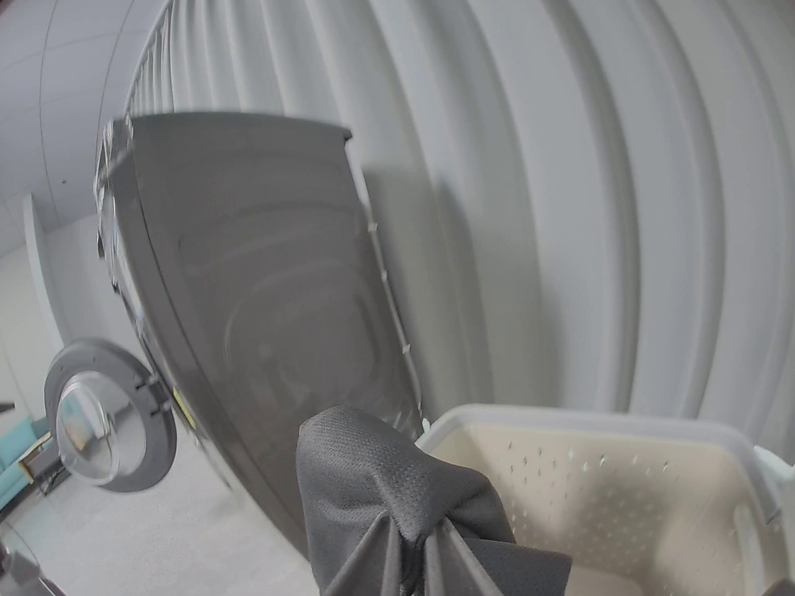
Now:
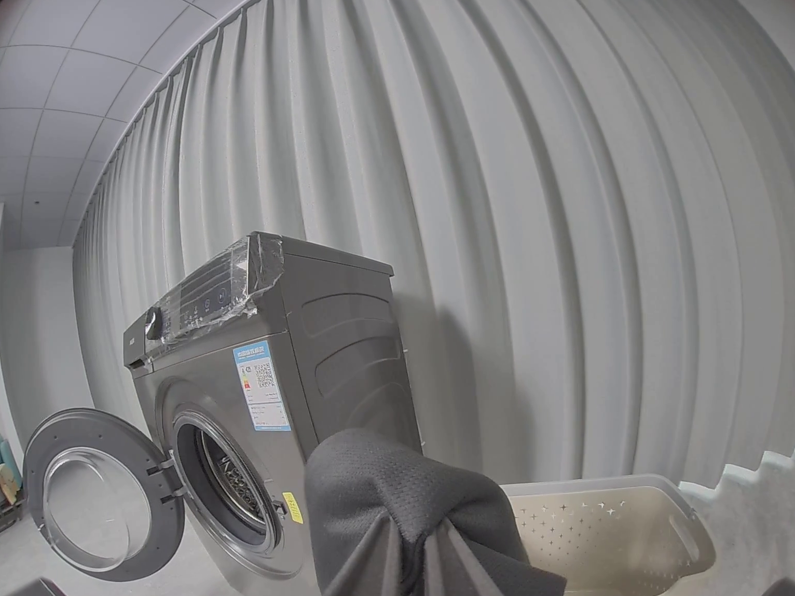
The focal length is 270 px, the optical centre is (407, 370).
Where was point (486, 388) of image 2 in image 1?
[494, 277]
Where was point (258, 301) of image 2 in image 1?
[105, 182]
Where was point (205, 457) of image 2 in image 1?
hidden
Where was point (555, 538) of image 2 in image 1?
[558, 492]
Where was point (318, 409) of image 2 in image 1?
[182, 286]
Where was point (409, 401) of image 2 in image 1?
[378, 290]
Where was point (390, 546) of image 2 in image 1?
on the gripper
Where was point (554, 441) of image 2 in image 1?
[591, 356]
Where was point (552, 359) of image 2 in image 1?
[587, 235]
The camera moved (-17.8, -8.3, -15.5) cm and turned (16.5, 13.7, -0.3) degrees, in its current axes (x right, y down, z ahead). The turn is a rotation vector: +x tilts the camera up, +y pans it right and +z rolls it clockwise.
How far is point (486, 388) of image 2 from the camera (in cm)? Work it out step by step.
Match in image 1: (494, 277)
Lens distortion: small
With the camera's turn undone = (494, 277) rotated by (-16.5, -13.7, 0.3) degrees = (424, 361)
Shift in x = 424 − 486 = -62 px
Pixels from centre = 424 − 407 = 17 px
Depth = (focal length × move right − pixels from centre × move ahead) / shift = (270 × (-17.8) − 17 × (-15.5)) / (-62) = (-4806 − (-263.5)) / (-62) = -4542.5 / (-62) = 73.3 cm
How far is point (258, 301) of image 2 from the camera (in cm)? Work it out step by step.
Match in image 1: (105, 182)
Lens distortion: too large to triangulate
Estimated depth ≈ 26.9 cm
